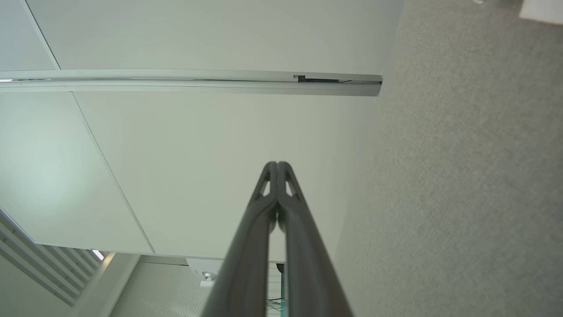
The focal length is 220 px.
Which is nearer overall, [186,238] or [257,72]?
[257,72]

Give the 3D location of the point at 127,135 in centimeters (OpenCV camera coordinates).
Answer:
(-57.2, -7.8, 80.5)

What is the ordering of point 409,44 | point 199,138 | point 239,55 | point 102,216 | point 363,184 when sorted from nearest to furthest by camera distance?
1. point 409,44
2. point 363,184
3. point 239,55
4. point 199,138
5. point 102,216

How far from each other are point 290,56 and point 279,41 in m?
0.049

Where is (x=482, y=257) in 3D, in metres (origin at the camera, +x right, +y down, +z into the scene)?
(0.150, 0.075, 0.153)

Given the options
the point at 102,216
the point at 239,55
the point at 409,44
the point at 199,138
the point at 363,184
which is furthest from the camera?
the point at 102,216

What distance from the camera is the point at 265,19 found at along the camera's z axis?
1.882 feet

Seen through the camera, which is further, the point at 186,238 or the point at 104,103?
the point at 186,238

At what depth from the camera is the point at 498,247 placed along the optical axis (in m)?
0.141

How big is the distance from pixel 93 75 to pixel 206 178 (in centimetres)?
51.7

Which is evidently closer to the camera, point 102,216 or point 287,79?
point 287,79

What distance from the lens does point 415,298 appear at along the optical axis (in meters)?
0.230

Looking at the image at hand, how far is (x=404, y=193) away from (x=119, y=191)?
1.149 metres

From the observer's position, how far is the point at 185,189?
957mm

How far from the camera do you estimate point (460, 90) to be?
0.181m

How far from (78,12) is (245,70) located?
0.493 m

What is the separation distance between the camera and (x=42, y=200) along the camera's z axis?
1.055m

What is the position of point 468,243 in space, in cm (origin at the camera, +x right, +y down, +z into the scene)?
(15.0, 6.9, 16.6)

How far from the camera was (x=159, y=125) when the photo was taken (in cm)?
77.6

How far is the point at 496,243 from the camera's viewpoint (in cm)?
14.3

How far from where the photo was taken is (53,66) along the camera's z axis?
0.670 metres

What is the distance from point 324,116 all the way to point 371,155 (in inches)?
14.15

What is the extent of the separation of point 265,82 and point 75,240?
4.943 feet
